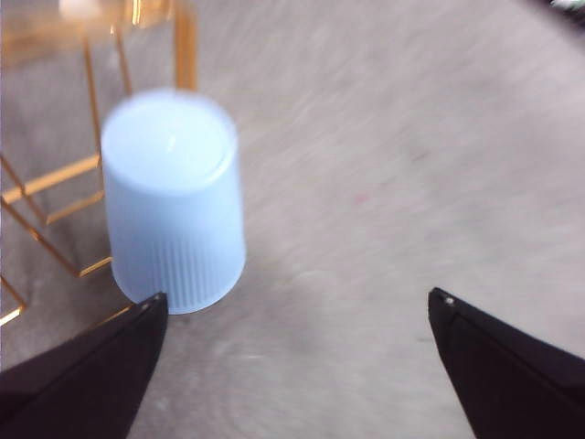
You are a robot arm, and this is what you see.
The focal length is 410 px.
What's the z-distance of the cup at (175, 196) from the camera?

17.6 cm

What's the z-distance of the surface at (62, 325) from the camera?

27.8 cm

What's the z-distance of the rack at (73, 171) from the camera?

33.4 cm

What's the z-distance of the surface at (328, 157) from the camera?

39.8 cm

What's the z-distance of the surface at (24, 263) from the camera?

29.3 cm

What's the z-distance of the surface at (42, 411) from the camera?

7.6 cm

